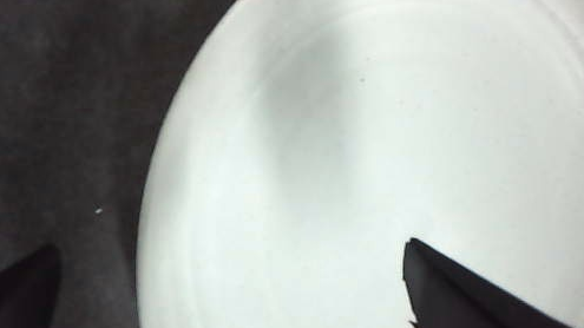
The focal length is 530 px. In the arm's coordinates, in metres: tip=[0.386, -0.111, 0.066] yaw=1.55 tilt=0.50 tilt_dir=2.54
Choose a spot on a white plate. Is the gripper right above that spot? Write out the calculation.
White plate: at (397, 89)
Spot straight below the gripper: (204, 237)
Gap right in the picture: about 0.068 m
Gap up in the picture: about 0.046 m
Picture right, in the arm's axes = (cos(yaw), sin(yaw)) = (cos(1.55), sin(1.55)) = (0.021, 1.000)
Picture up, in the arm's axes = (-sin(yaw), cos(yaw)) = (-1.000, 0.021)
Move = gap right * picture right + gap up * picture up = 0.068 * (0.021, 1.000) + 0.046 * (-1.000, 0.021) = (-0.045, 0.069) m
Target = tip + move = (0.386, -0.111) + (-0.045, 0.069) = (0.341, -0.042) m
Distance to move = sqrt((-0.045)^2 + 0.069^2) = 0.082 m
Lined up (within 0.02 m)? 0.082 >= 0.02, so no
